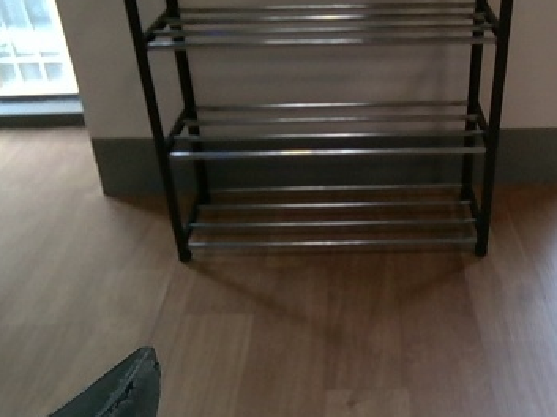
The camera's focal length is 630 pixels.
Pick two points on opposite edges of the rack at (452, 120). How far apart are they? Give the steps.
True span ≈ 48.4 cm
Edges: (136, 52), (507, 52)
Apparent span = 507 − 136 = 371 px
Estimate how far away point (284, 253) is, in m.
0.984
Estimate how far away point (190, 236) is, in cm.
102.2
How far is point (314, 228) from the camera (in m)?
1.048
